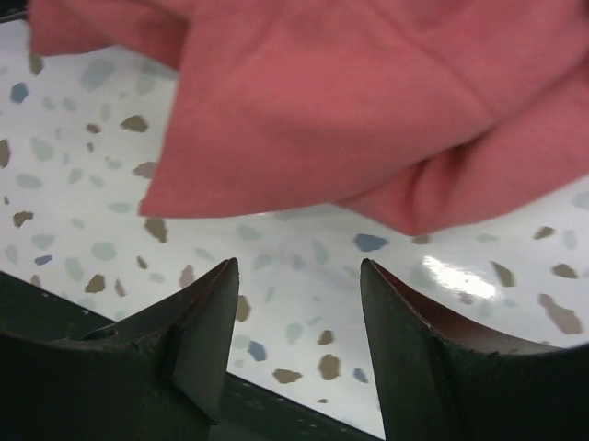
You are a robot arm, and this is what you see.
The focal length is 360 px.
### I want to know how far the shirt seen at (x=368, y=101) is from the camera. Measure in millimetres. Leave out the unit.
149

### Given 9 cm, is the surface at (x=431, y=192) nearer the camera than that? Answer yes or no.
No.

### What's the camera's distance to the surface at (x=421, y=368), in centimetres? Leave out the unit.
7.7

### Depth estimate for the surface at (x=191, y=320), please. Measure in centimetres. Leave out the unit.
8.8

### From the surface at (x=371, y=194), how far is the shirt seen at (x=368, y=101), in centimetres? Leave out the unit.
5.7

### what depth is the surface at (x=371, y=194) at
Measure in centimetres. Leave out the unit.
19.4

